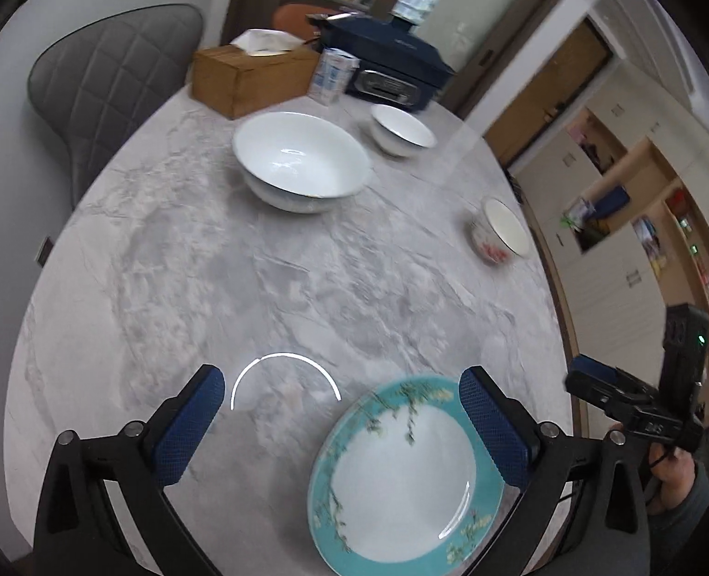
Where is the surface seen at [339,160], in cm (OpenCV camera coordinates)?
(-1.9, -16.5, 34.4)

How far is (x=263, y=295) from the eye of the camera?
0.878ft

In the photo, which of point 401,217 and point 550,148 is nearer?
point 401,217

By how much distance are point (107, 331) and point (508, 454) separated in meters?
0.289

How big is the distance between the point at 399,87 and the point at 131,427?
0.694 m

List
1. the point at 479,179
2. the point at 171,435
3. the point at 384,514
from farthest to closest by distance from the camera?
the point at 479,179
the point at 384,514
the point at 171,435

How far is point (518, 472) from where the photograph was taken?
6.0 cm

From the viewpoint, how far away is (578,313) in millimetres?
1884

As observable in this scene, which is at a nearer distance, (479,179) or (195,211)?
(195,211)

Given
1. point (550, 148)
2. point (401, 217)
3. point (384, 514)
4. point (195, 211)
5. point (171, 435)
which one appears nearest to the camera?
point (171, 435)

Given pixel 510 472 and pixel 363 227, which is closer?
pixel 510 472

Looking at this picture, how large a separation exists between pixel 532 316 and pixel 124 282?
58.7cm

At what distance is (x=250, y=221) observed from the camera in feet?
0.985

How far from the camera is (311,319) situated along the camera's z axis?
0.277 metres

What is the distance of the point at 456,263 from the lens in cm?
40.9

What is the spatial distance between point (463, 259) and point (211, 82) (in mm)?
484

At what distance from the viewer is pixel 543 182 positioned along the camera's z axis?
2.325m

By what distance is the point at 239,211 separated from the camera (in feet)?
0.984

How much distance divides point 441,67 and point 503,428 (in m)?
0.726

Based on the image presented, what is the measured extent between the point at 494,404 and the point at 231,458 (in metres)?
0.203

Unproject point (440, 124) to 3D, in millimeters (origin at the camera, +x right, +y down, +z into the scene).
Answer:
(253, -470, 701)

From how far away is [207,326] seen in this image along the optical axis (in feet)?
0.751

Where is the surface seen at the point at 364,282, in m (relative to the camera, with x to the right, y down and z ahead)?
(0.011, -0.007, 0.325)
